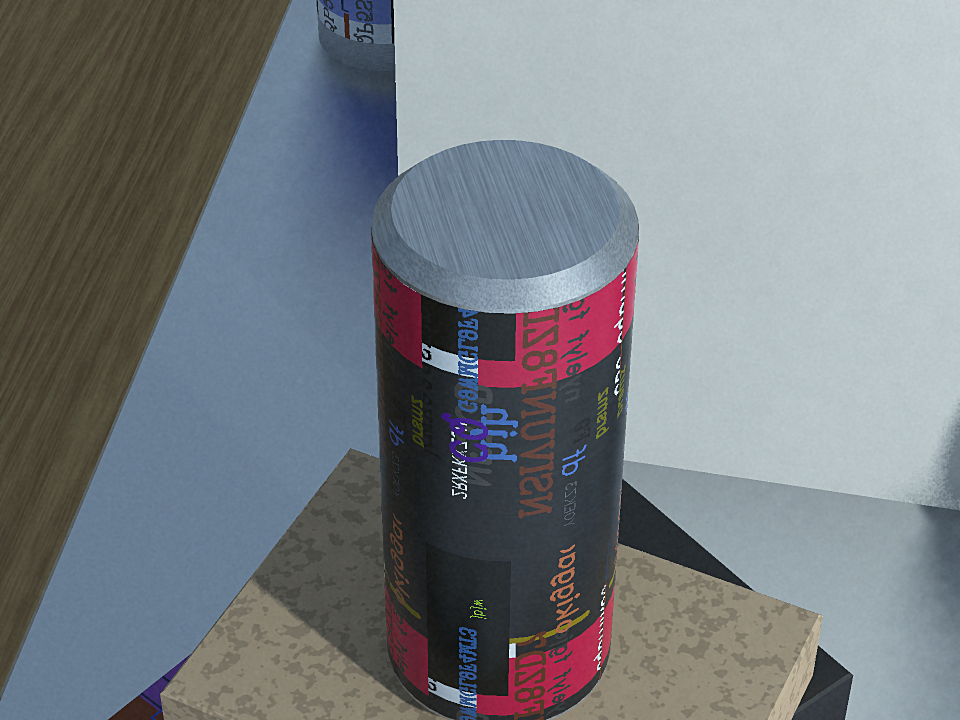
| the can at (502, 423) distance from lens | 414 mm |
| the point at (467, 492) depth | 429 mm |
| the point at (822, 351) range from camera | 733 mm |
| the can at (502, 423) / the point at (12, 368) distance | 1724 mm |
| the point at (12, 368) z distance from camera | 2074 mm |
| the point at (150, 694) camera range | 557 mm |
| lens-to-point at (56, 89) distance | 2436 mm |
| the point at (334, 520) range from camera | 533 mm |
